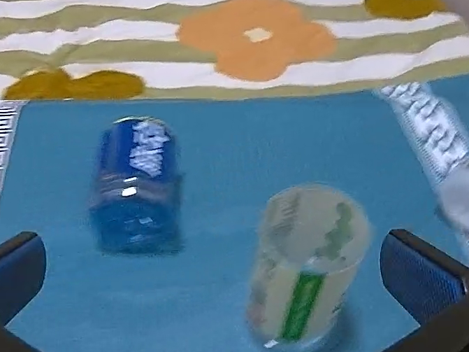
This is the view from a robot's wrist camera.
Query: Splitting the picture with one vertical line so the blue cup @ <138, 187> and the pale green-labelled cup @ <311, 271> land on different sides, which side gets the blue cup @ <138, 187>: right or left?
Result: Left.
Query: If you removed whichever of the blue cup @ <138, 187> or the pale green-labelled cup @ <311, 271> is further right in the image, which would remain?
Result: The blue cup.
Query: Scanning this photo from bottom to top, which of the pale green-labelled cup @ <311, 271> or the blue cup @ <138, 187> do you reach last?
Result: The blue cup.
